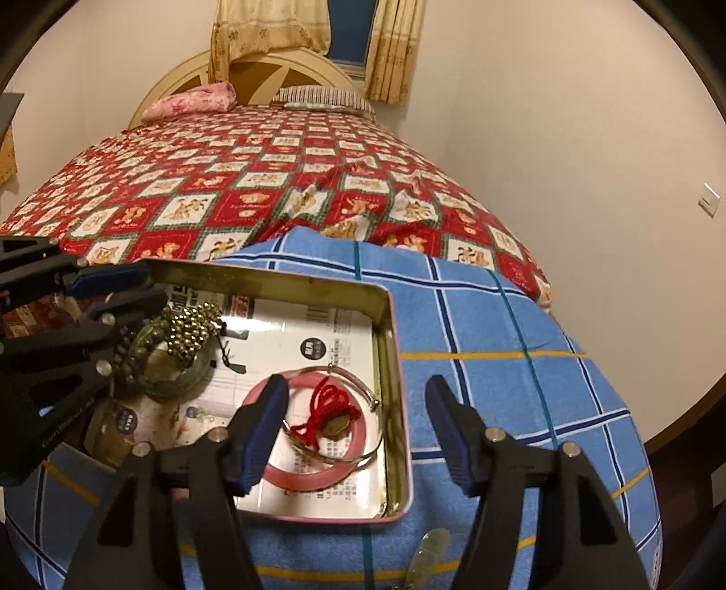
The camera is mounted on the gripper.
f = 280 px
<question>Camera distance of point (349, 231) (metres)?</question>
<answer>About 0.322 m from the camera.</answer>
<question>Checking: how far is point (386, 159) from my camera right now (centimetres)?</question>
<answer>Its depth is about 64.6 cm.</answer>
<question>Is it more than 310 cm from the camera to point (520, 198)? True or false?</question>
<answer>False</answer>
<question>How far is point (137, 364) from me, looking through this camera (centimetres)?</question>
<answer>The camera is 13.4 cm from point (137, 364).</answer>
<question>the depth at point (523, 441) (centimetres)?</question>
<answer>About 16.3 cm from the camera.</answer>
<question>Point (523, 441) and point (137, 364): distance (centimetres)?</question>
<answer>About 27.5 cm, straight-line.</answer>
